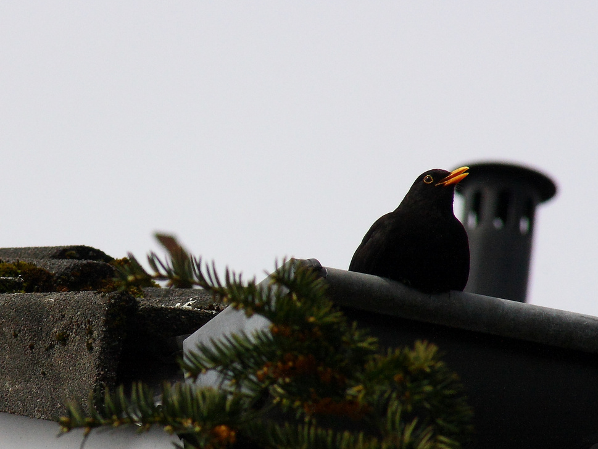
Taking 0.9 meters as the threshold, is the black bird beyond it from the camera? Write 1 for yes and 0 for no.
1

Measure the straight-line distance from the surface at (589, 397) to the stone coping block @ (21, 349).
0.60 meters

How far is the surface at (171, 333) away from the black bird @ (420, 238)?
0.29 meters

What depth would a depth sensor at the camera report for the stone coping block @ (21, 349)?
1.52 meters

Compute the depth of the surface at (557, 428) in camera coordinates.
1.40 meters

Is the surface at (171, 333) nearer than 2 meters to the camera or not? Write 1 for yes and 0 for no.
1

the depth at the surface at (589, 397)?
1.37 meters

